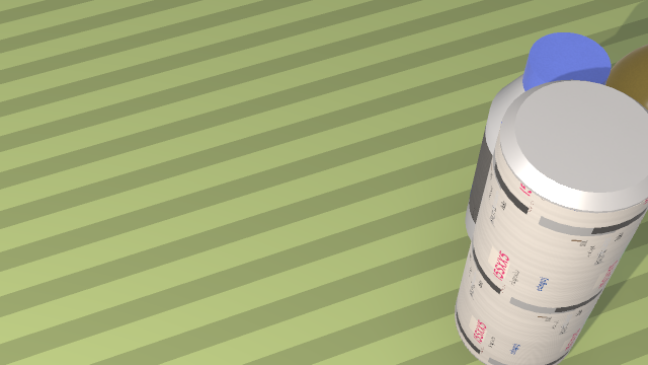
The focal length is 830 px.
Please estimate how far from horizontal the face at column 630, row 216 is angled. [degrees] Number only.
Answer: 90
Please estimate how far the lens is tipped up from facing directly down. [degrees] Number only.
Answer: 35
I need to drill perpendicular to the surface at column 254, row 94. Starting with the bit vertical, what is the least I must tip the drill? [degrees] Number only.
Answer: 0
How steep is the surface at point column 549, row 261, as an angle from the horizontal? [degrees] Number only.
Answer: 90
